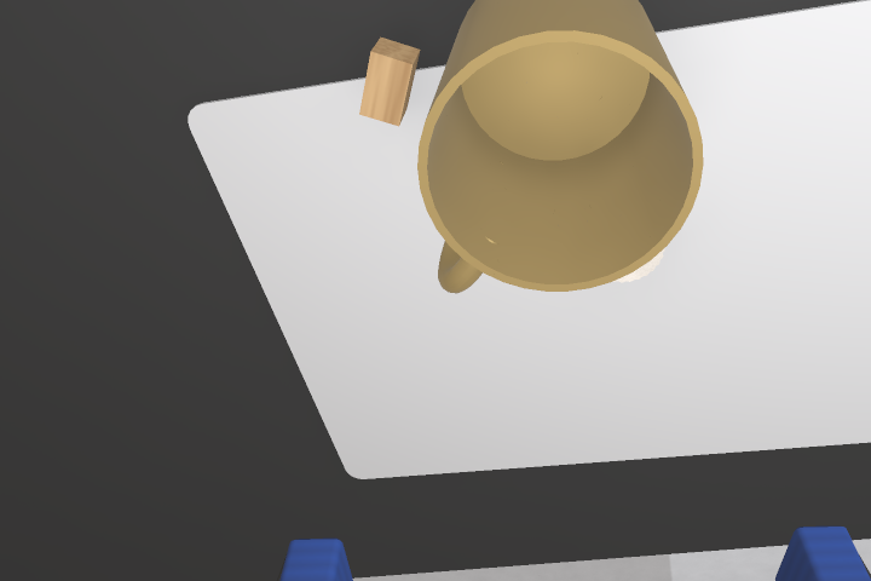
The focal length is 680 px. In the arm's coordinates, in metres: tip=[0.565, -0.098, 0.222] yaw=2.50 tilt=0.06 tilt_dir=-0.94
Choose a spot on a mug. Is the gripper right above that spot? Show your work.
Mug: at (557, 145)
Spot straight below the gripper: (552, 106)
Gap right in the image ~ 0.003 m
Gap up in the image ~ -0.019 m
Image right, in the arm's axes = (cos(yaw), sin(yaw)) = (cos(2.50), sin(2.50)) = (-0.801, 0.598)
Image up, in the arm's axes = (-sin(yaw), cos(yaw)) = (-0.598, -0.801)
Move = gap right * image right + gap up * image up = 0.003 * (-0.801, 0.598) + (-0.019) * (-0.598, -0.801) = (0.009, 0.017) m
Target = tip + move = (0.565, -0.098) + (0.009, 0.017) = (0.574, -0.081) m
Distance to move = sqrt(0.009**2 + 0.017**2) = 0.019 m
Lined up (within 0.02 m)? 0.019 < 0.02, so yes
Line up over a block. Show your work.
Block: at (388, 81)
Spot straight below the gripper: (552, 106)
Gap right in the image ~ -0.067 m
Gap up in the image ~ 0.016 m
Image right, in the arm's axes = (cos(yaw), sin(yaw)) = (cos(2.50), sin(2.50)) = (-0.801, 0.598)
Image up, in the arm's axes = (-sin(yaw), cos(yaw)) = (-0.598, -0.801)
Move = gap right * image right + gap up * image up = -0.067 * (-0.801, 0.598) + 0.016 * (-0.598, -0.801) = (0.044, -0.053) m
Target = tip + move = (0.565, -0.098) + (0.044, -0.053) = (0.609, -0.151) m
Distance to move = sqrt(0.044**2 + (-0.053)**2) = 0.069 m
Lined up before moving (within 0.02 m)? 0.069 >= 0.02, so no
